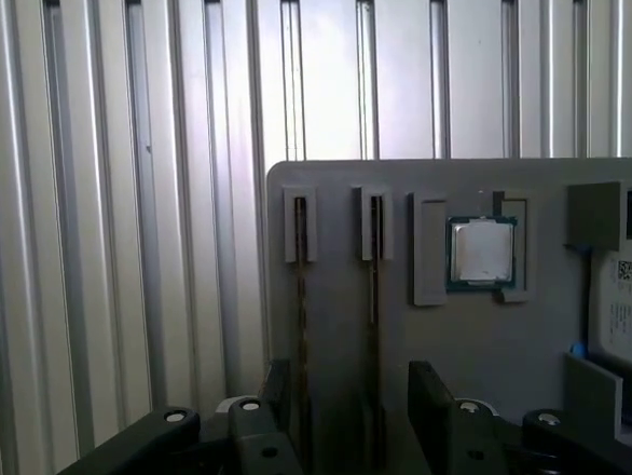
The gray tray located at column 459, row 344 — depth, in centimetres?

22.7 centimetres.

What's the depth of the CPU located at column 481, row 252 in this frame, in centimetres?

21.2 centimetres.

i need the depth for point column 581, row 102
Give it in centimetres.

23.2 centimetres.

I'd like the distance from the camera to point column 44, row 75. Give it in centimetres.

21.5 centimetres.

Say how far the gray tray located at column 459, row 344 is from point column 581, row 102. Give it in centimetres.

15.0 centimetres.

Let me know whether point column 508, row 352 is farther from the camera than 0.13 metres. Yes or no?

Yes.

